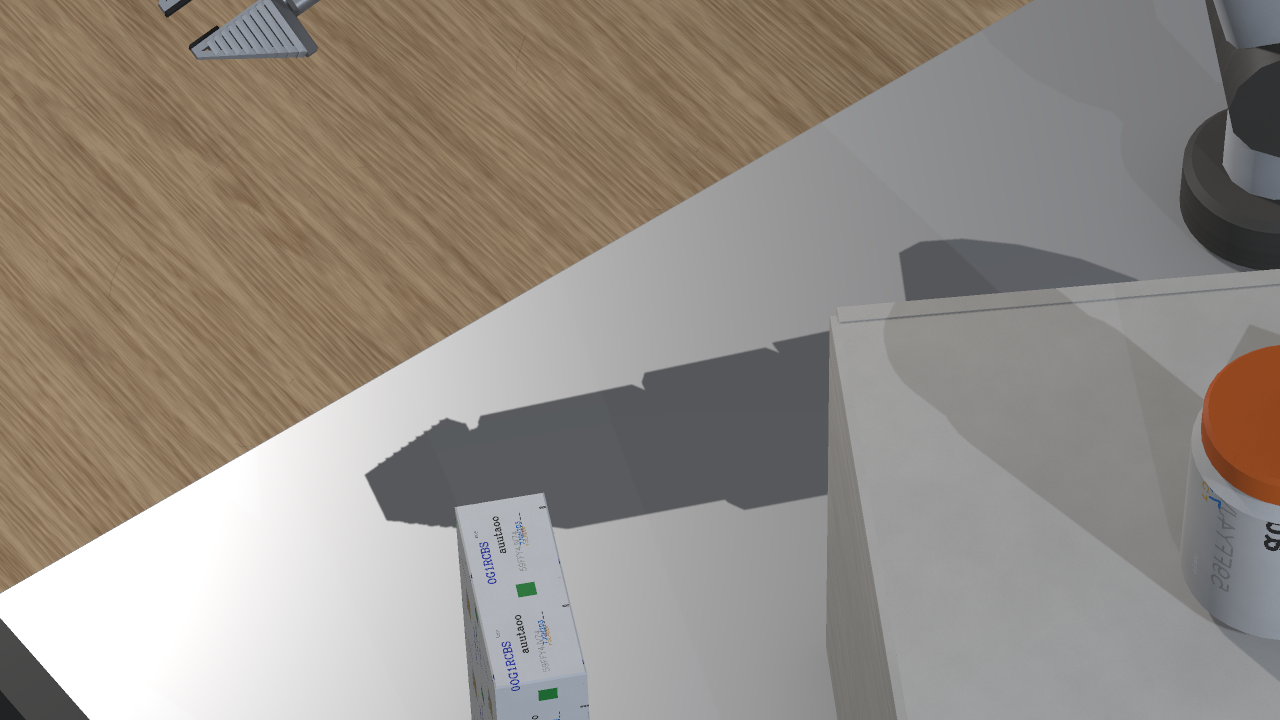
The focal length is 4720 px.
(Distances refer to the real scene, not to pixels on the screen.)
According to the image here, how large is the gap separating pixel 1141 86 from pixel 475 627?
58.4 cm

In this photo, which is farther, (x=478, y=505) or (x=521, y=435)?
(x=521, y=435)

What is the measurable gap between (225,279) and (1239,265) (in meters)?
1.146

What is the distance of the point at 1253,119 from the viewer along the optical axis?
2250 mm

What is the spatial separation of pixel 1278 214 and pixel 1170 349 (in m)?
0.332

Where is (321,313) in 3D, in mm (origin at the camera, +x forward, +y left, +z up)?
(3285, 222, 32)

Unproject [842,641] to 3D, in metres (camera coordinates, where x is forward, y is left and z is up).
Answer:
(2.084, -0.089, -0.124)

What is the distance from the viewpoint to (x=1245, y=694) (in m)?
1.866

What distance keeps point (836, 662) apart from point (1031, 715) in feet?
0.890

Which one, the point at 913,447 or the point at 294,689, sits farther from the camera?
the point at 294,689

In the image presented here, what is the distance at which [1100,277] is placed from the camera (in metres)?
2.325

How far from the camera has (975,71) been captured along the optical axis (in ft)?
7.951

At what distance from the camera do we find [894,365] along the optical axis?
1987 mm

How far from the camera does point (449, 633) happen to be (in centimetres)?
218.5

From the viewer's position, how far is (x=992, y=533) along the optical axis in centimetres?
192.4

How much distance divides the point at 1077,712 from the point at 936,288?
0.493 m

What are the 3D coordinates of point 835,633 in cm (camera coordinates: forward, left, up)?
(211.7, -8.8, -12.3)

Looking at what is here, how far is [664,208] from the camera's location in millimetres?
3345

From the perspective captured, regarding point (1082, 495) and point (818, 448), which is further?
point (818, 448)

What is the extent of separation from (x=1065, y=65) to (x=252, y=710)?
1.872 ft

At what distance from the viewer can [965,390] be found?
1.977 meters
